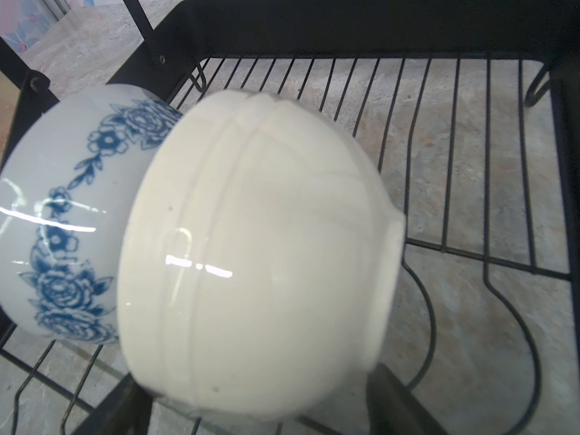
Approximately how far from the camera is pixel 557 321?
150 mm

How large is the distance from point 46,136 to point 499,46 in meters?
0.267

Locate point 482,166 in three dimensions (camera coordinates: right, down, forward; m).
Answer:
(0.119, -0.030, 0.192)

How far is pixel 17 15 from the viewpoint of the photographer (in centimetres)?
47.4

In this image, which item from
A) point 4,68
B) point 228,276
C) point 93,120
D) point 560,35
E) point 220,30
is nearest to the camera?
point 228,276

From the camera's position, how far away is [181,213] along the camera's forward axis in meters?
0.064

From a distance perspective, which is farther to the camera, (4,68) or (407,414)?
(4,68)

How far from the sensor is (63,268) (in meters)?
0.082

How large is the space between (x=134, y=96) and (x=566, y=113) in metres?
0.221

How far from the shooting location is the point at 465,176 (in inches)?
7.48

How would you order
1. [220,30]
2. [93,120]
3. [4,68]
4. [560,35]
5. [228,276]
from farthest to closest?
[220,30] → [560,35] → [4,68] → [93,120] → [228,276]

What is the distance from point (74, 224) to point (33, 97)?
0.117 meters

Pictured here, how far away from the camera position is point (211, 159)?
0.070 meters

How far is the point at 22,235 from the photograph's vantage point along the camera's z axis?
7.9 centimetres

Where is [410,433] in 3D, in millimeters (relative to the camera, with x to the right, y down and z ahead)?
(27, 46, 67)

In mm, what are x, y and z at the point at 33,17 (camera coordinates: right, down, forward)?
(-501, -367, 497)

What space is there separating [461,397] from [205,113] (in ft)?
0.522

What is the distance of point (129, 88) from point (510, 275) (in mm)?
203

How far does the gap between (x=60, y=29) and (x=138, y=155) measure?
0.579 metres

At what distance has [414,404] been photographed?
7.6 cm

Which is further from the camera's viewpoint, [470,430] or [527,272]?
[527,272]

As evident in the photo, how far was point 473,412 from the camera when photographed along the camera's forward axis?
13.7 cm

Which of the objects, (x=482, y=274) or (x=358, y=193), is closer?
(x=358, y=193)
